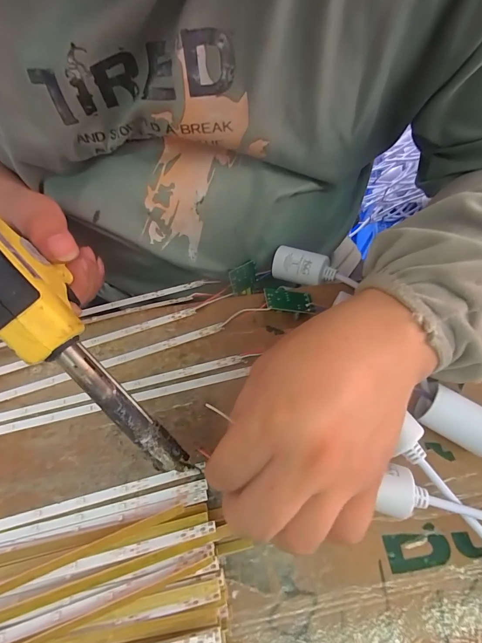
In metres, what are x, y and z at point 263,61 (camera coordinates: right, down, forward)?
(0.013, -0.148, 0.189)

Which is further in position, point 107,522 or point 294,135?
point 294,135

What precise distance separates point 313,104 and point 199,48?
0.074m

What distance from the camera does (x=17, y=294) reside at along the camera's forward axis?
0.510ft

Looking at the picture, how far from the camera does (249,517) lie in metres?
0.152

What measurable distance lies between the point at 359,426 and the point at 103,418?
0.167 meters

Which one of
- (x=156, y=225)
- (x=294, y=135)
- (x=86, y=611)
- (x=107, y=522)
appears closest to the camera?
(x=86, y=611)

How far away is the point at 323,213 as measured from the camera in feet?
1.011

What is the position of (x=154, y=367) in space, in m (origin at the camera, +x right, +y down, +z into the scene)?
(-0.063, 0.034, 0.242)

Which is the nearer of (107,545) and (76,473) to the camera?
(107,545)

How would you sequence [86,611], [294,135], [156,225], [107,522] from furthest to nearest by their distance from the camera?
[156,225], [294,135], [107,522], [86,611]

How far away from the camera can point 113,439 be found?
0.722ft

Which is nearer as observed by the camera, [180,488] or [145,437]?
[145,437]

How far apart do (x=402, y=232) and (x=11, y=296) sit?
0.694 ft

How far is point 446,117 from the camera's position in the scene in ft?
0.752

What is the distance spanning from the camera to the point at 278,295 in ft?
0.828

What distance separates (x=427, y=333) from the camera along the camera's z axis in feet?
0.558

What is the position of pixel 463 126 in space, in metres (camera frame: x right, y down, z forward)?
(0.151, -0.133, 0.226)

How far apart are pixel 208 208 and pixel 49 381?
174 millimetres

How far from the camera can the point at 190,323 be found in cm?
25.9

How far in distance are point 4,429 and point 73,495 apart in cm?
6.7

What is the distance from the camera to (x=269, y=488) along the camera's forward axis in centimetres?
14.9

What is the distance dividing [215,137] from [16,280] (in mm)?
150
